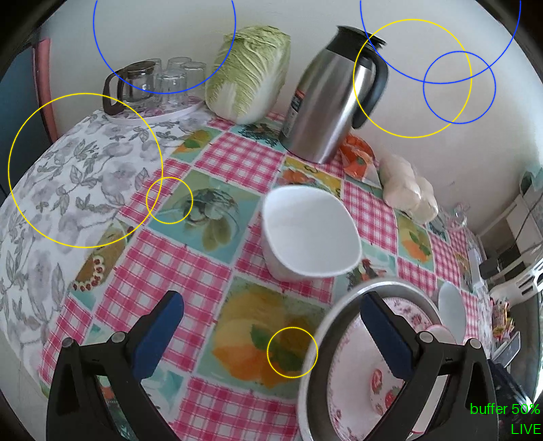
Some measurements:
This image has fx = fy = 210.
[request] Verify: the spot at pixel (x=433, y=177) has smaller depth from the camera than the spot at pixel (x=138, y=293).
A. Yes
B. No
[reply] B. No
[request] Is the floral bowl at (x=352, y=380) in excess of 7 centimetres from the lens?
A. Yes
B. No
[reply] A. Yes
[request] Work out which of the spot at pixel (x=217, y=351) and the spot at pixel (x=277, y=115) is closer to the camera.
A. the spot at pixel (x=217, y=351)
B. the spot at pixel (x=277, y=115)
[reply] A. the spot at pixel (x=217, y=351)
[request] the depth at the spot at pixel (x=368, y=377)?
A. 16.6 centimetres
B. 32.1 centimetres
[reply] A. 16.6 centimetres
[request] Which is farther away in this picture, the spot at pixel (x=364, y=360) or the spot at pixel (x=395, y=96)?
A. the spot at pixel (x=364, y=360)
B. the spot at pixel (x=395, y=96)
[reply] B. the spot at pixel (x=395, y=96)
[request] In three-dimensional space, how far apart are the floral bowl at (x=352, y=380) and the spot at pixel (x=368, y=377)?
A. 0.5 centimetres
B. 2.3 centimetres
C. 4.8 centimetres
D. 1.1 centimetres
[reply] B. 2.3 centimetres
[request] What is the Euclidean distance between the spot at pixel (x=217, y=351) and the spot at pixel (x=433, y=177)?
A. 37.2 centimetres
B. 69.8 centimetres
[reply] B. 69.8 centimetres
